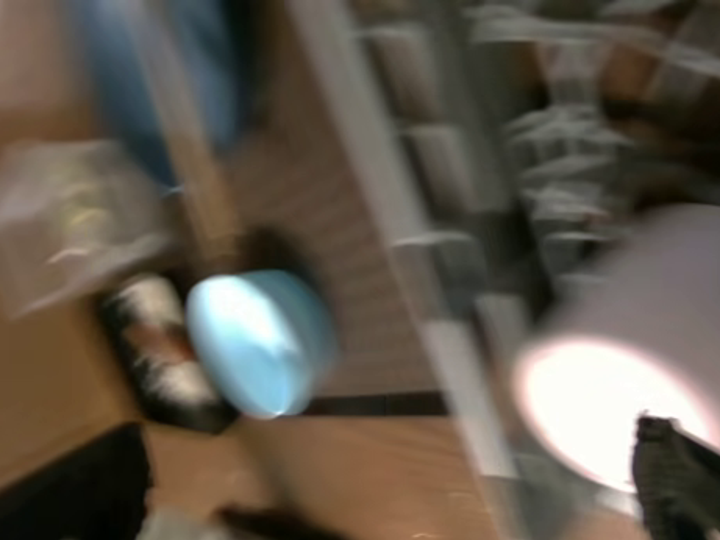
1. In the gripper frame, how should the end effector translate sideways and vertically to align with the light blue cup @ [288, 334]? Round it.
The gripper should go 7 cm left and 11 cm down.
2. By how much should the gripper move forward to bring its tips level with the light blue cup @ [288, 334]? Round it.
About 24 cm, forward only.
